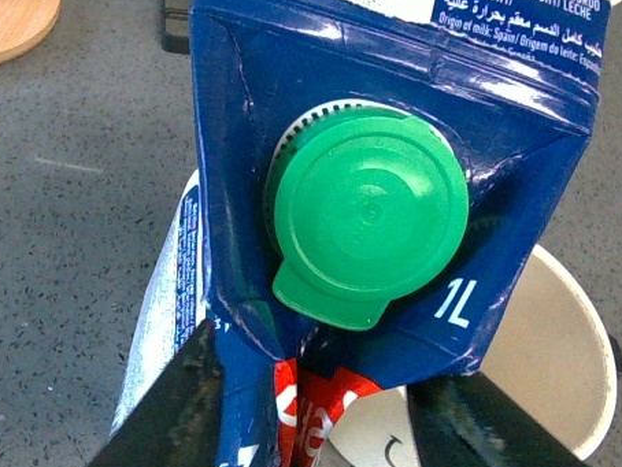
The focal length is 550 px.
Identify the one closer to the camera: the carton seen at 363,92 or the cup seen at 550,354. the carton
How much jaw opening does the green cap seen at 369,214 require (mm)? 28 millimeters
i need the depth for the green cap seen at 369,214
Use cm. 7.9 centimeters
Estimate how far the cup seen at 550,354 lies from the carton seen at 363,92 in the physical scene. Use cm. 18.4 centimeters
